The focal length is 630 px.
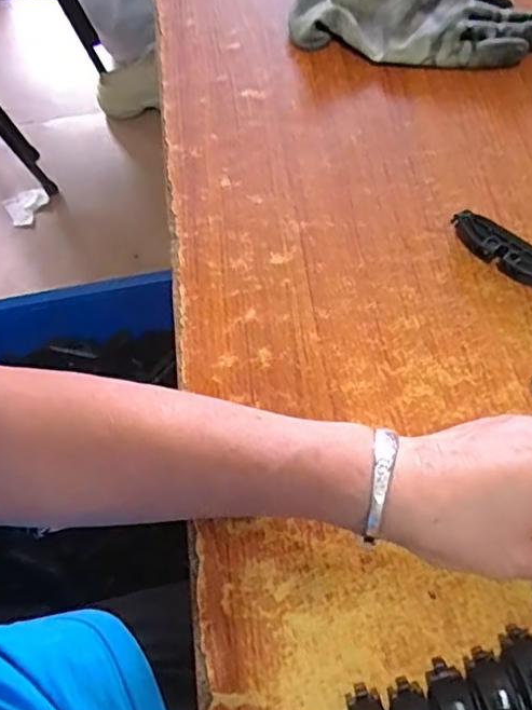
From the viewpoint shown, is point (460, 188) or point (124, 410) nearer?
point (124, 410)

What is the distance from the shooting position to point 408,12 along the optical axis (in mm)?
502

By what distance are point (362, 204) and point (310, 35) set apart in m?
0.171

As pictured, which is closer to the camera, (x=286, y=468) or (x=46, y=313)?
(x=286, y=468)

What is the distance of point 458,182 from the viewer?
44.5 centimetres

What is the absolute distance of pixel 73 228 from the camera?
1220 mm

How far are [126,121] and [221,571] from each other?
115.3cm

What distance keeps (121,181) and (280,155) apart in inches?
34.71

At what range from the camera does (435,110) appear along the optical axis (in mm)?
478

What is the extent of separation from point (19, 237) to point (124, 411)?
1.019 m

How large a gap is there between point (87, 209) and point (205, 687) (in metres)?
1.096

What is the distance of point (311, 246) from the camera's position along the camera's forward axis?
0.425m

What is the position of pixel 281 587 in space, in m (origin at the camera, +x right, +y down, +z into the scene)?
(0.008, 0.122, 0.327)

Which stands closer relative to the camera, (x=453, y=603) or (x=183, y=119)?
(x=453, y=603)

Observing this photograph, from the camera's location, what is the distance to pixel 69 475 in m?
0.293

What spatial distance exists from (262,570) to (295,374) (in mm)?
116

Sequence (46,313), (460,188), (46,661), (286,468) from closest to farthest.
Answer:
(286,468) → (46,661) → (460,188) → (46,313)

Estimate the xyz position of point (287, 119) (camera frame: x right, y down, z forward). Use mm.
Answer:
(17, -181, 480)

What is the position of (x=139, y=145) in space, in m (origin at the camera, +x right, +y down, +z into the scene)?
(-0.260, -0.432, 1.291)

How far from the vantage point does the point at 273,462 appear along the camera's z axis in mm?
284

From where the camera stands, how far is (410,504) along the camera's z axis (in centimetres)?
27.5

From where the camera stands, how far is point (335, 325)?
0.398 m

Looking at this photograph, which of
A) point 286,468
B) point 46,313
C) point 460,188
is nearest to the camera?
point 286,468
